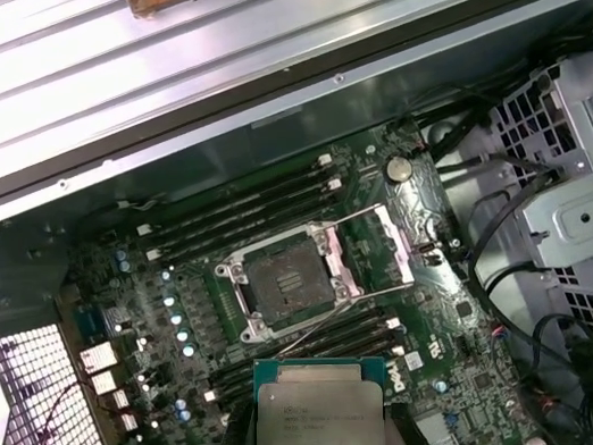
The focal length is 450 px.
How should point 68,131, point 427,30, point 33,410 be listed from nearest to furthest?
point 427,30
point 33,410
point 68,131

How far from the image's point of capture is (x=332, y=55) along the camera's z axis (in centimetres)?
21.4

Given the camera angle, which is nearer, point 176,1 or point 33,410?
point 33,410

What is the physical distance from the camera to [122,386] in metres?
0.329

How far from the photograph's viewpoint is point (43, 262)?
10.84 inches

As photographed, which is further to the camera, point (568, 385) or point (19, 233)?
point (568, 385)

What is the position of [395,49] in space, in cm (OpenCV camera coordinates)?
(4.7, -8.2, 21.6)

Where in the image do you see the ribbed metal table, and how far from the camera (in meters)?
(47, 58), 0.385 meters

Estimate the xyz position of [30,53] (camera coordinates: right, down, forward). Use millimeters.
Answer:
(-227, -143, 385)

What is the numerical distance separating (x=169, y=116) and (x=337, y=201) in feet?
0.583

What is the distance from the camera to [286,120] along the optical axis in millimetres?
273

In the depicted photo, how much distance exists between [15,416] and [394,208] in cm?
28.5

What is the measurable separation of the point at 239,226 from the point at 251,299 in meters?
0.058

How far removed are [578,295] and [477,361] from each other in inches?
3.68

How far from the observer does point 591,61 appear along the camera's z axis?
290 mm

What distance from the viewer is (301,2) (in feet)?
1.297

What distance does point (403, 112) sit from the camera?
1.173 ft

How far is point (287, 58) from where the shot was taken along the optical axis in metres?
0.389
